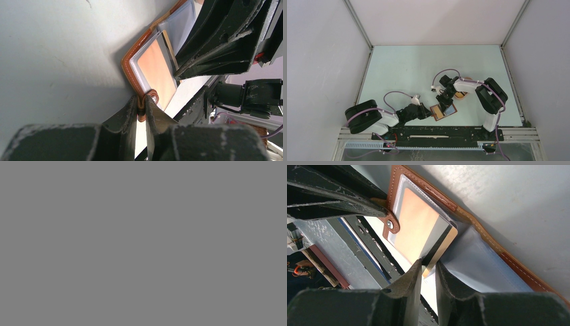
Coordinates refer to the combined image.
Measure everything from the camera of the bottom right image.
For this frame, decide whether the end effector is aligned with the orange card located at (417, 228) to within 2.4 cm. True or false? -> False.
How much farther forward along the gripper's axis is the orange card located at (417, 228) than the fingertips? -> 11 mm.
